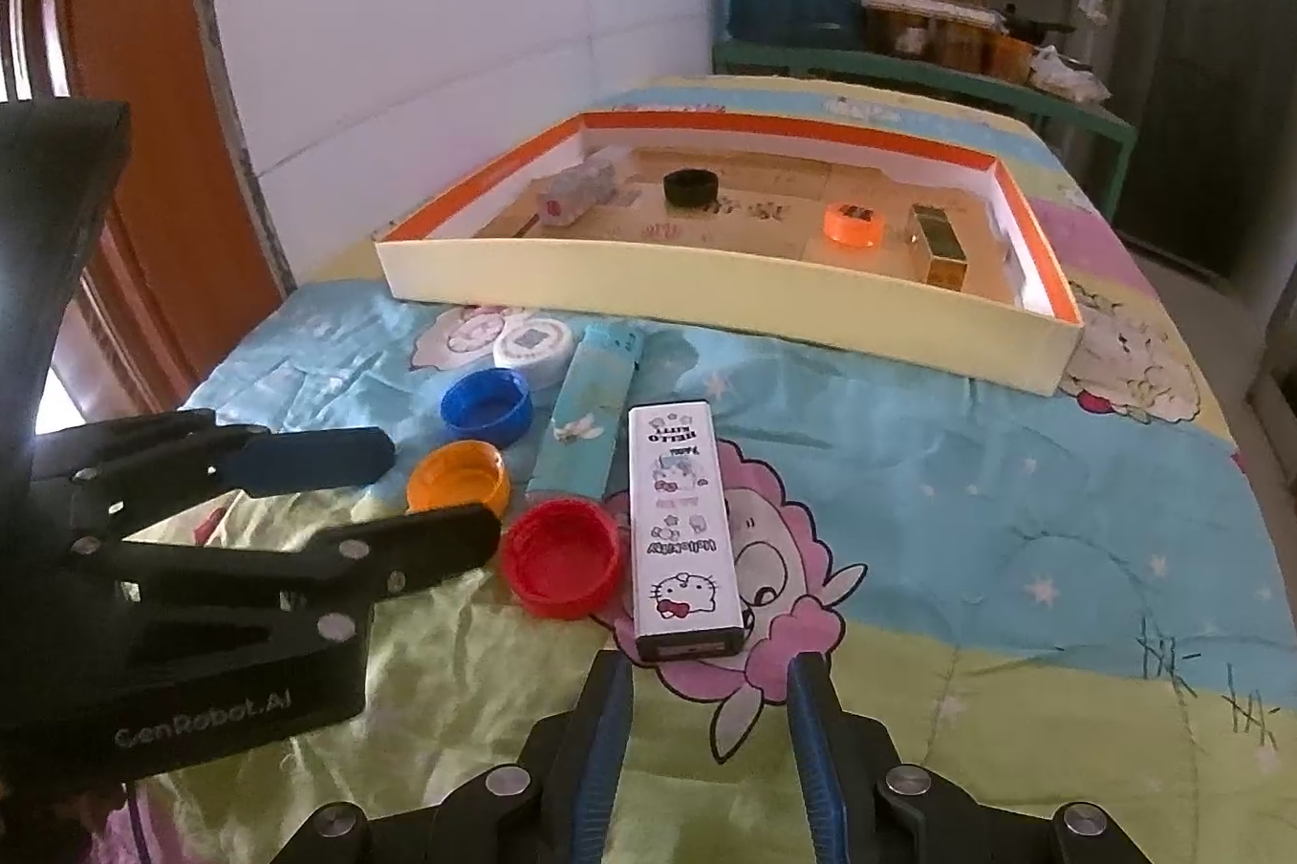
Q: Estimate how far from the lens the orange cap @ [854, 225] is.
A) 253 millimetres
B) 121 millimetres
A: A
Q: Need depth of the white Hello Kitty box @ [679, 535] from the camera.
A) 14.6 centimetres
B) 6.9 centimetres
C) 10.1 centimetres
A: A
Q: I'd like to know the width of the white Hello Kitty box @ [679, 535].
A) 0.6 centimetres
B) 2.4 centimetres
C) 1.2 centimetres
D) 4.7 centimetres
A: B
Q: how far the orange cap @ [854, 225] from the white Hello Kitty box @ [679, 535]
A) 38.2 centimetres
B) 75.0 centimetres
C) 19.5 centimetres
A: C
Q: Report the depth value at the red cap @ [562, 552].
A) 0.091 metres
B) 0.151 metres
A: B
